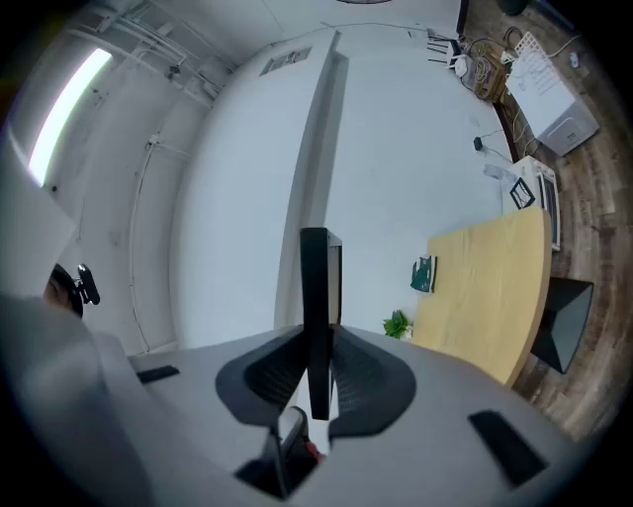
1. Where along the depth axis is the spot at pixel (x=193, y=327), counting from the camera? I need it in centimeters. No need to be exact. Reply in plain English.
The range from the camera to the spot at pixel (x=193, y=327) is 114 centimetres.
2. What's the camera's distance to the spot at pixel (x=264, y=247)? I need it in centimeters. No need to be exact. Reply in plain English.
The camera is separated from the spot at pixel (x=264, y=247) by 81 centimetres.
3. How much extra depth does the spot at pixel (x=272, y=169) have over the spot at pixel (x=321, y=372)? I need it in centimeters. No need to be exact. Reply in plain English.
The range offset of the spot at pixel (x=272, y=169) beyond the spot at pixel (x=321, y=372) is 71 centimetres.
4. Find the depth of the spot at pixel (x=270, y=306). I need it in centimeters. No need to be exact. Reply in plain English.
Seen from the camera, the spot at pixel (x=270, y=306) lies at a depth of 80 centimetres.
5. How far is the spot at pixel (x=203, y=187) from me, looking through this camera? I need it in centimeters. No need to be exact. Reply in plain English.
The camera is separated from the spot at pixel (x=203, y=187) by 108 centimetres.
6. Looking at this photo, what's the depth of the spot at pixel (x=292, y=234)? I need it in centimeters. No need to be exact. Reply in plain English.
The depth of the spot at pixel (x=292, y=234) is 85 centimetres.
